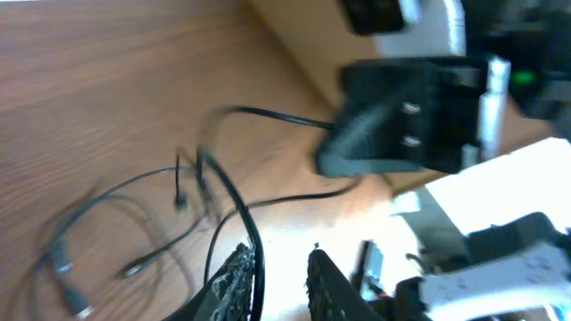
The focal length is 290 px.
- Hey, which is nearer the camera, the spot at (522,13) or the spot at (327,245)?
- the spot at (522,13)
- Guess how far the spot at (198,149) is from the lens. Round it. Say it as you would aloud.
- fifty centimetres
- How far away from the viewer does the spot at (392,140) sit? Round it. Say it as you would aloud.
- eighteen centimetres
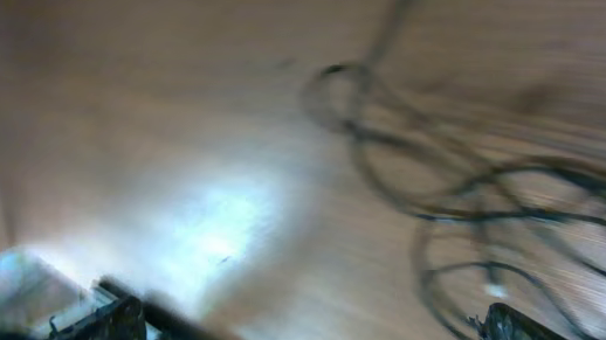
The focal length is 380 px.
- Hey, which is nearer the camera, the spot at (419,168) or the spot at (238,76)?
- the spot at (419,168)
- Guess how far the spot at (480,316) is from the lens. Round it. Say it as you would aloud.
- twenty-nine centimetres
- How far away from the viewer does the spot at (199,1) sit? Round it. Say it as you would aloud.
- thirty-eight centimetres
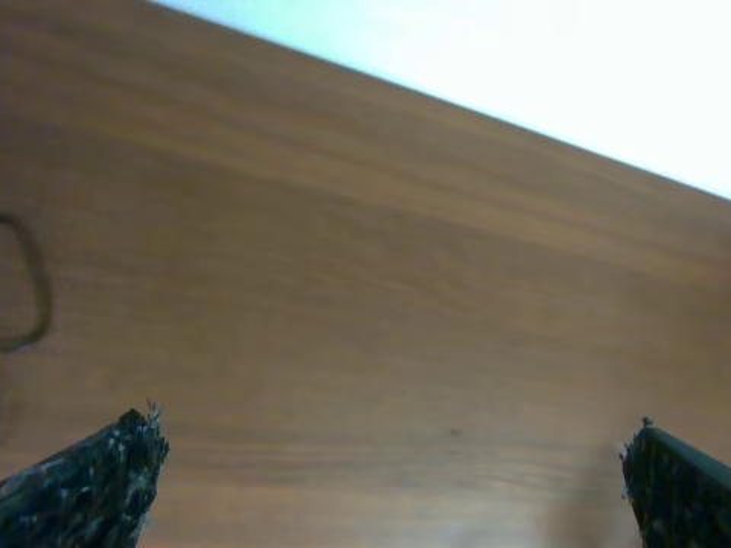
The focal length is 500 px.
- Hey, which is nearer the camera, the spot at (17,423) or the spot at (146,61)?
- the spot at (17,423)
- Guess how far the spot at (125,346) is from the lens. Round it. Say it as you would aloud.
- forty-two centimetres
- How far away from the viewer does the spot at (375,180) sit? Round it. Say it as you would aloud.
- fifty-two centimetres
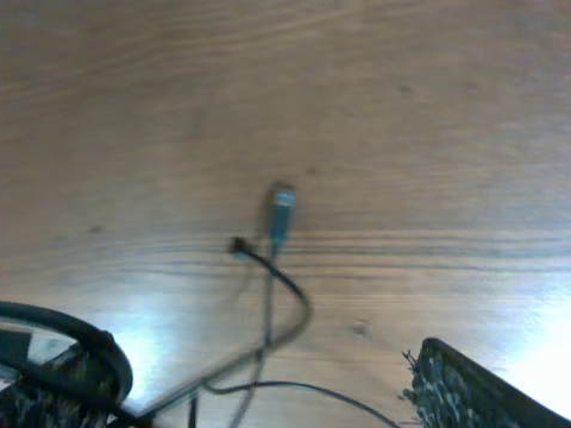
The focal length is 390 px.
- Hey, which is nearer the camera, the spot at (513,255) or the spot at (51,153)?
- the spot at (513,255)
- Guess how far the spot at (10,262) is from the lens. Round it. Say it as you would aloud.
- thirty-eight centimetres
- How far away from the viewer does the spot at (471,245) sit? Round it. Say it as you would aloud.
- twenty-six centimetres
